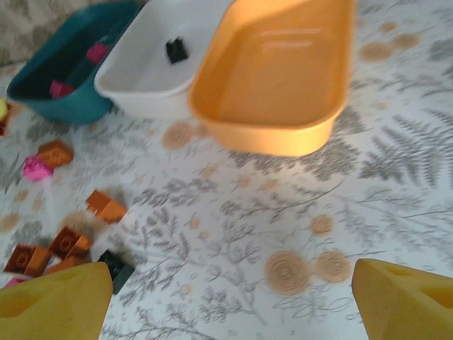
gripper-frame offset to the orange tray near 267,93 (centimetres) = right 5.3, up 0.9, forward 30.0
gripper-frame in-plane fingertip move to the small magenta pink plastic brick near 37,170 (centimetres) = left 26.4, down 8.9
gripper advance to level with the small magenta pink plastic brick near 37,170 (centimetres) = 27.5
